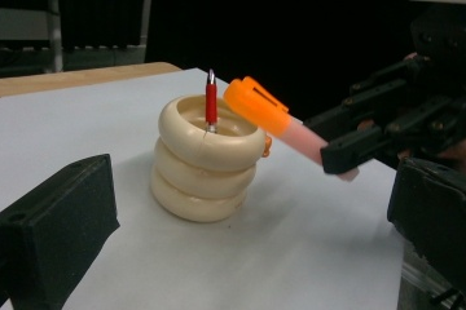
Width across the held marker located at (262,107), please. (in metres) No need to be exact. 0.02 m
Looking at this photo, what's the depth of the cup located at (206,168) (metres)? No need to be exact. 0.24 m
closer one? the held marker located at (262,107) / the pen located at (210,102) The held marker
